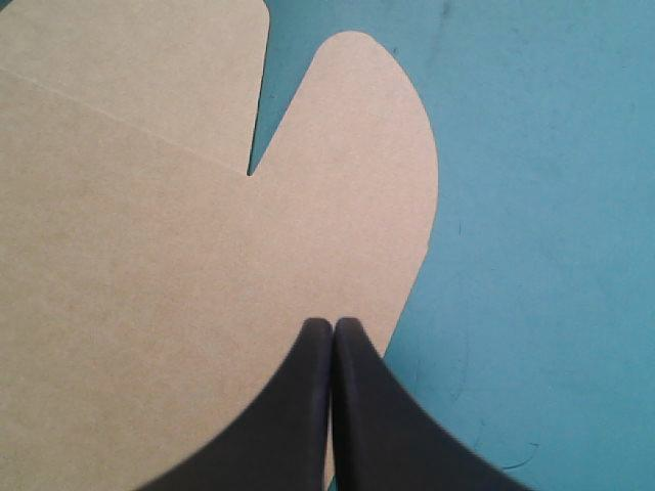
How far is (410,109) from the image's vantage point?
0.27 metres

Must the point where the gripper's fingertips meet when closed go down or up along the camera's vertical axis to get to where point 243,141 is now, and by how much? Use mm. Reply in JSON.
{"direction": "up", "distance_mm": 75}

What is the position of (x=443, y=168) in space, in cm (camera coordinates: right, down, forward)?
(6.2, -2.8, 26.6)

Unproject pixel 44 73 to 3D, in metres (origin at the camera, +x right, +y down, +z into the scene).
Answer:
(-0.156, -0.082, 0.283)

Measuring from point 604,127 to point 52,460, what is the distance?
0.32 metres

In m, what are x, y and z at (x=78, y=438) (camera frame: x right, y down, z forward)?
(-0.119, 0.104, 0.246)

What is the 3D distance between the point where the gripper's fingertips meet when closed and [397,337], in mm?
135

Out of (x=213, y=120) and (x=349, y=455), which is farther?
(x=213, y=120)

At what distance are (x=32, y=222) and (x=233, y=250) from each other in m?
0.11

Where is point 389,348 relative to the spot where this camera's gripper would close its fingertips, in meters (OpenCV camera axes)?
(0.030, 0.030, 0.127)

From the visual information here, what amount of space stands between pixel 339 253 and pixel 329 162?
49 millimetres

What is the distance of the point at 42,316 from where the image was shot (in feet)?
0.85

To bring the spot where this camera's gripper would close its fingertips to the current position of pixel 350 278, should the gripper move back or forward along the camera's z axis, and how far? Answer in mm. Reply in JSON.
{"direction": "forward", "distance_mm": 134}

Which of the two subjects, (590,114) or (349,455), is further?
(590,114)

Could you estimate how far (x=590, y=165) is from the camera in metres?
0.26

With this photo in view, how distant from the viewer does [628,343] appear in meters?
0.25

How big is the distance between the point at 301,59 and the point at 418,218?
0.356ft

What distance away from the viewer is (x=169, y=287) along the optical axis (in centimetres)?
25.9

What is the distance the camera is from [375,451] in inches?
2.68

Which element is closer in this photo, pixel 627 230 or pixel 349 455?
pixel 349 455

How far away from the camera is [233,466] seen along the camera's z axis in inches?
2.49

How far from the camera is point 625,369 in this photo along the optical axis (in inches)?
9.60

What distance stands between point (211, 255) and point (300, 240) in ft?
0.15

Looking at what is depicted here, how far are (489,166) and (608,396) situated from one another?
0.12 meters

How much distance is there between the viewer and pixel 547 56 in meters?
0.28
